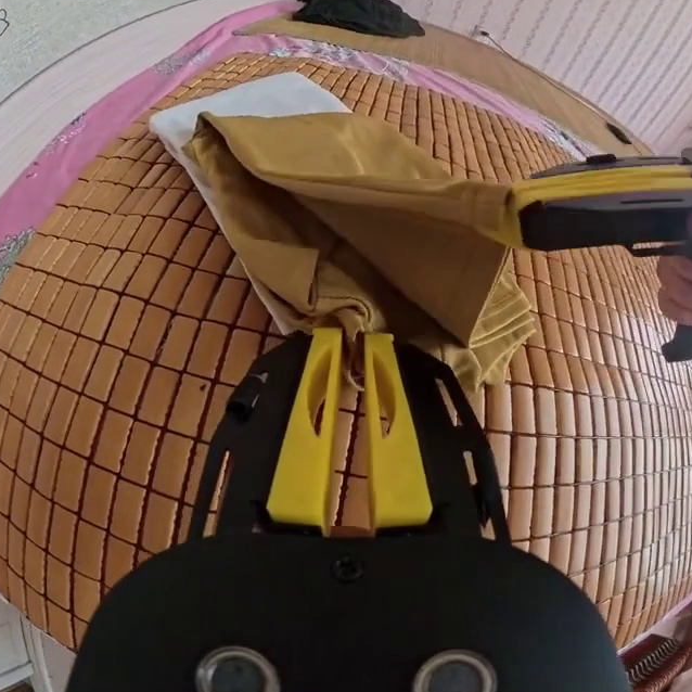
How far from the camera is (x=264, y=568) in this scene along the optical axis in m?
0.05

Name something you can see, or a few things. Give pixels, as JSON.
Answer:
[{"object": "black garment", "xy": [356, 9]}, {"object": "yellow short-sleeve shirt", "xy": [345, 200]}, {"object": "white cloth", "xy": [253, 101]}, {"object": "bamboo mat", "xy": [161, 361]}]

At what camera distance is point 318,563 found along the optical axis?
1.90 inches

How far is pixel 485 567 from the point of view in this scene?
0.04 metres

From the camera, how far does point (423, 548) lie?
5.0 centimetres

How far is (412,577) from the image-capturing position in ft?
0.15
